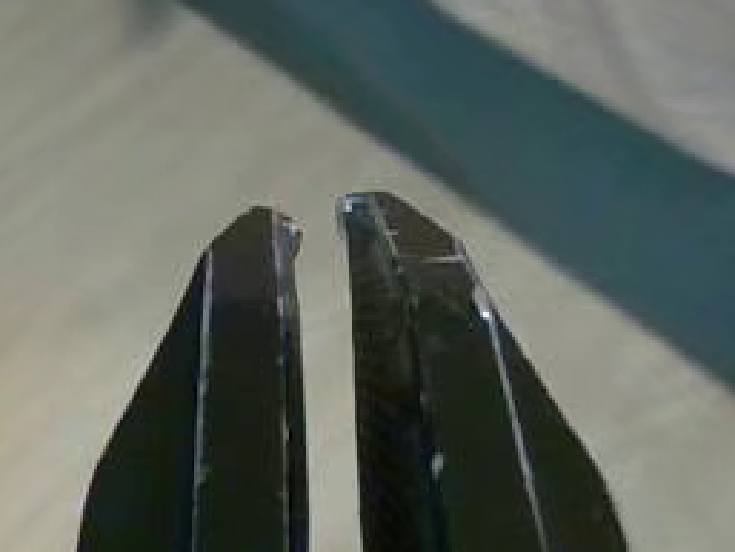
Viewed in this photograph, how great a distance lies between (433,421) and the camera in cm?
7.7

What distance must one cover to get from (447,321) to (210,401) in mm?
18

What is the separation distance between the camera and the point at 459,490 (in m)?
0.07

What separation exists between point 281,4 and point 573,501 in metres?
0.72

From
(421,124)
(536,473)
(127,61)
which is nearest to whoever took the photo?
(536,473)

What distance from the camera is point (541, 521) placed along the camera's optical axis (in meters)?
0.07

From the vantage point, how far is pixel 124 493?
0.250 feet

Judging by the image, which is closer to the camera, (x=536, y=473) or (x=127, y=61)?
(x=536, y=473)

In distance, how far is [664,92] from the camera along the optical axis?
49.3cm

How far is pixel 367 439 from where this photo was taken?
0.09 m

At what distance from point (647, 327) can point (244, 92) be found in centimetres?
33.1

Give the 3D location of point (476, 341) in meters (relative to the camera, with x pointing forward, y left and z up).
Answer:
(0.082, -0.007, -0.004)

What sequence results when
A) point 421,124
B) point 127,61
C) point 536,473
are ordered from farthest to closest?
1. point 127,61
2. point 421,124
3. point 536,473

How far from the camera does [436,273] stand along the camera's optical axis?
0.09 metres

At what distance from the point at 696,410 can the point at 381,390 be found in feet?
2.03

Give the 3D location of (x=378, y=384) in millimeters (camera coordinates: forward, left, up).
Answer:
(86, -1, -8)

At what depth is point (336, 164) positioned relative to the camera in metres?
0.81

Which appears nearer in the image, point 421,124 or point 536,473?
point 536,473

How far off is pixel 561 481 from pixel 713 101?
427 mm

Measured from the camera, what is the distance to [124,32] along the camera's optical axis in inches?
34.88

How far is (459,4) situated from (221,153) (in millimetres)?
305

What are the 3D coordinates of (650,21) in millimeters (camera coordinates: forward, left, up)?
(472, -114, 103)
